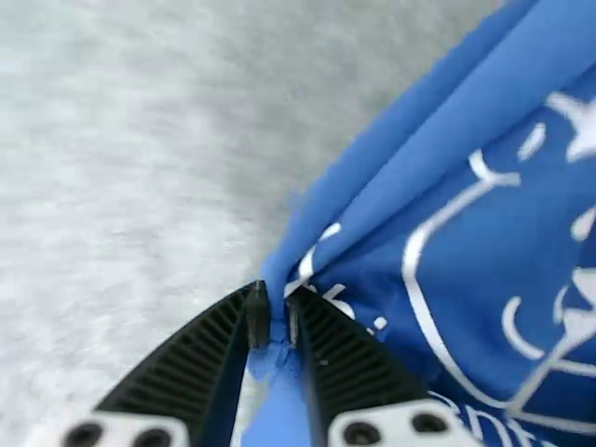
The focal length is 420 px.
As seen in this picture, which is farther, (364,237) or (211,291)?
(211,291)

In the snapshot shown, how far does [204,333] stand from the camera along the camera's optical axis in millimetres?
103

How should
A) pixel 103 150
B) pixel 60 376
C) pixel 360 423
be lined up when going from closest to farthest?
pixel 360 423, pixel 103 150, pixel 60 376

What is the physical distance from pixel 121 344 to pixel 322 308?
0.098 metres

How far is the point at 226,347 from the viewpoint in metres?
0.099

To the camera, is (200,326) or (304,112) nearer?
(200,326)

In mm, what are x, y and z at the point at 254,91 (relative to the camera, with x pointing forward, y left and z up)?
(137, 11, 41)

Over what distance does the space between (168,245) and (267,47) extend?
0.254 ft

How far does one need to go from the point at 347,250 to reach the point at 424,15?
0.236ft

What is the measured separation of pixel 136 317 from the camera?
0.167 m

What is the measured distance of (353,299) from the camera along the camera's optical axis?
138 mm

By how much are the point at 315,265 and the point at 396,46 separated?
7.0 centimetres

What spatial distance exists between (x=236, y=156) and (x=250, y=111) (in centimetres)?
1.6

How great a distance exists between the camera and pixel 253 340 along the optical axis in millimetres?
118

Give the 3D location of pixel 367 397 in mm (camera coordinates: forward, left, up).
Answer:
(82, -15, -34)

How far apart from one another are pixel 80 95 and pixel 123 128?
1.9 centimetres

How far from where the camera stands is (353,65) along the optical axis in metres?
0.130

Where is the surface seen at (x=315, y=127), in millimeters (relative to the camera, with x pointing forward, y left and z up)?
(136, -8, 30)

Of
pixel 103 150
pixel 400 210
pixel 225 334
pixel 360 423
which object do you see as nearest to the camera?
pixel 360 423

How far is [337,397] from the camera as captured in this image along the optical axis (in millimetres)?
83

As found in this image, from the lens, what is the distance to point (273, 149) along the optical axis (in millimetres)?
140

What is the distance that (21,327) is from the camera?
18.0cm
